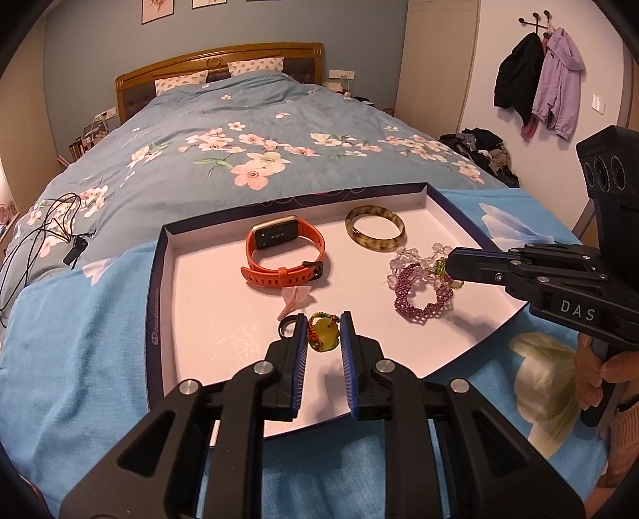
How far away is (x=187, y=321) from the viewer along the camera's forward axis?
0.161 metres

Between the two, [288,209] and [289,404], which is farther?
[288,209]

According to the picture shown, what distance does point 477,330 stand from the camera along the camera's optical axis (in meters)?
0.169

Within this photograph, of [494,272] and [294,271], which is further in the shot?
[294,271]

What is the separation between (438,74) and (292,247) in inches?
89.01

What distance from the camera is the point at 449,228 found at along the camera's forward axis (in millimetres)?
257

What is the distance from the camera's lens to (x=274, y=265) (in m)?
0.206

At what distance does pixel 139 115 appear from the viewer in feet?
3.357

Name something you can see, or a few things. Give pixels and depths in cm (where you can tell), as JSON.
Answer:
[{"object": "yellow-green braided-cord pendant", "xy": [324, 339]}, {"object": "white shallow box lid", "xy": [224, 311], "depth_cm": 17.1}]

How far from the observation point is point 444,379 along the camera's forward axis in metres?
0.142

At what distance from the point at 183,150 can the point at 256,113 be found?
604 mm

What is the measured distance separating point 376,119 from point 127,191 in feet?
3.244

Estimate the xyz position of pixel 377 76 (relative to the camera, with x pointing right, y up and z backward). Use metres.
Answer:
(0.543, 1.791, -1.916)

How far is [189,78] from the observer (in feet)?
4.179

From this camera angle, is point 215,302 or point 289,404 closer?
point 289,404

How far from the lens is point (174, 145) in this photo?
50.9cm

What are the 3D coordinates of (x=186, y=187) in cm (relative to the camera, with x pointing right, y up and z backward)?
(-24.3, 12.6, -37.9)

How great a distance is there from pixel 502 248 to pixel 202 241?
13.24 inches
